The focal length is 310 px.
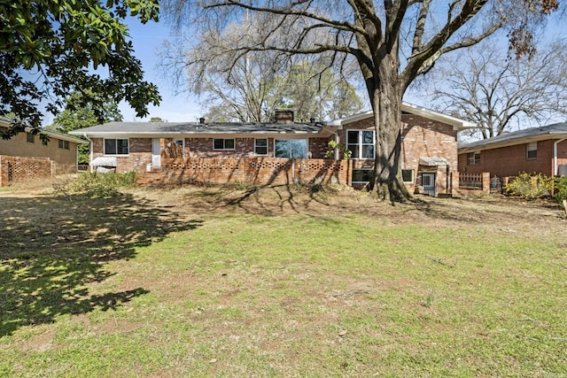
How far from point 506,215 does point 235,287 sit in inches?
375

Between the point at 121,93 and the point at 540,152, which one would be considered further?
the point at 540,152

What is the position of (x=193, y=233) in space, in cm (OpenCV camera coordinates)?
(-196, 96, 678)

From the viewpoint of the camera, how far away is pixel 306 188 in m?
13.3

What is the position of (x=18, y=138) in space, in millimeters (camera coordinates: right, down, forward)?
(-16431, -3127, 19297)

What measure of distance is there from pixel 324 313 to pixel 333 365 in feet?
2.71

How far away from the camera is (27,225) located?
7.15m

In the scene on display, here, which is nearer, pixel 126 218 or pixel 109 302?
pixel 109 302

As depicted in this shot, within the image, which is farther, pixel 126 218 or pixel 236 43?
pixel 236 43

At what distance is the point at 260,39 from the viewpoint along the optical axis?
13.7m

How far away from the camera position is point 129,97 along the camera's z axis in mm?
5957

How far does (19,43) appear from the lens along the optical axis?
2.81 metres

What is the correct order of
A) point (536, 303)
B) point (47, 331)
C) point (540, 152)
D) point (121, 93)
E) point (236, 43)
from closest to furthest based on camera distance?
1. point (47, 331)
2. point (536, 303)
3. point (121, 93)
4. point (236, 43)
5. point (540, 152)

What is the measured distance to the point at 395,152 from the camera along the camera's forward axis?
40.5 ft

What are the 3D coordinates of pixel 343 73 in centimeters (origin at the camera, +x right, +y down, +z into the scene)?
(336, -646, 1748)

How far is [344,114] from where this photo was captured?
111 ft

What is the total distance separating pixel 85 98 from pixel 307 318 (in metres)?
6.76

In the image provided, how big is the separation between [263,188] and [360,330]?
34.3 feet

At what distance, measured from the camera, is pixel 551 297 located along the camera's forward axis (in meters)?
3.59

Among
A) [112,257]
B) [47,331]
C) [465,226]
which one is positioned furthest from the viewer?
[465,226]

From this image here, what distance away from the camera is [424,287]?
390 centimetres

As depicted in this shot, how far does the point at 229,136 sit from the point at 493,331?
17448 mm

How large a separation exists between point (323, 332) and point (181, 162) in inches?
484
